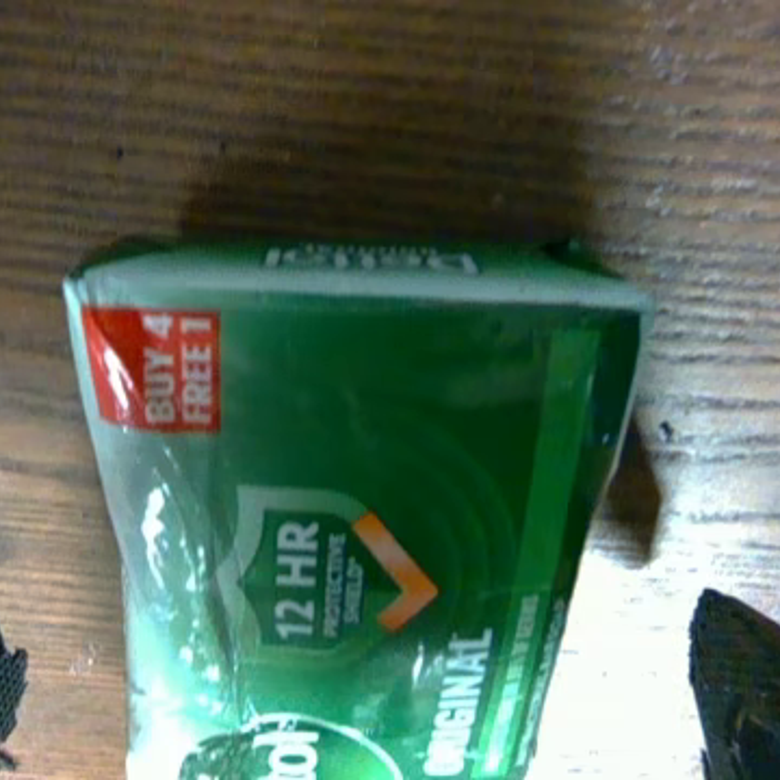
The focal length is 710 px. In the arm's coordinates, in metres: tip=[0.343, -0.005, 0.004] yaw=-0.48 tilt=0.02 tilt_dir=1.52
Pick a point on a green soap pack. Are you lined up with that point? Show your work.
Green soap pack: pixel (356, 397)
Where the gripper would land: (317, 646)
Error right in the image ≈ 0.003 m
Error up in the image ≈ 0.043 m
Image right, in the arm's axes = (cos(yaw), sin(yaw)) = (cos(-0.48), sin(-0.48)) = (0.887, -0.462)
Image up, in the arm's axes = (-sin(yaw), cos(yaw)) = (0.462, 0.887)
Move = error right × image right + error up × image up = 0.003 × (0.887, -0.462) + 0.043 × (0.462, 0.887) = (0.023, 0.037) m
New position = tip + move = (0.343, -0.005) + (0.023, 0.037) = (0.366, 0.032) m
Length of the move = √(0.023² + 0.037²) = 0.044 m
Lined up (within 0.02 m)? 0.044 ≥ 0.02, so no
